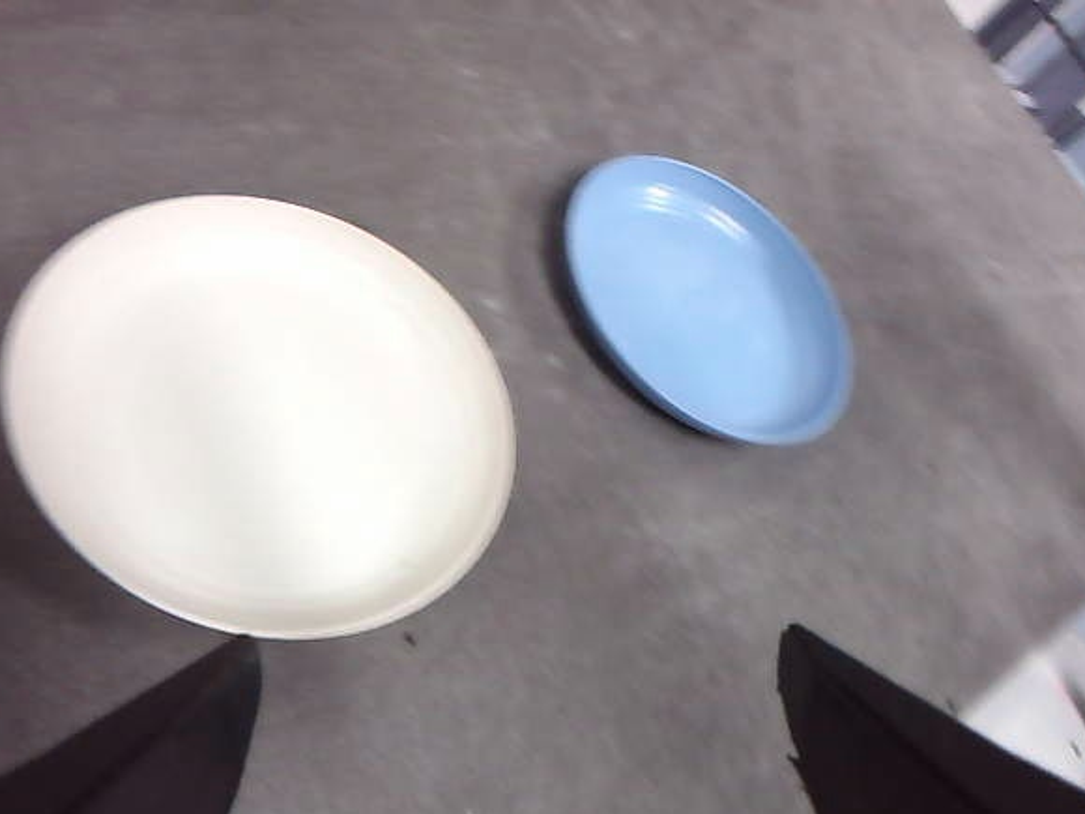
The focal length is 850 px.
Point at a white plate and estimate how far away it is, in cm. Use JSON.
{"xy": [257, 412], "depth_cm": 37.0}
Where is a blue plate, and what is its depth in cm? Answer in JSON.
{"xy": [706, 300], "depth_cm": 53.7}
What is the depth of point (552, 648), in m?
0.386
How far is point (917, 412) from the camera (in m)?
0.593
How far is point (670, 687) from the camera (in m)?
0.404
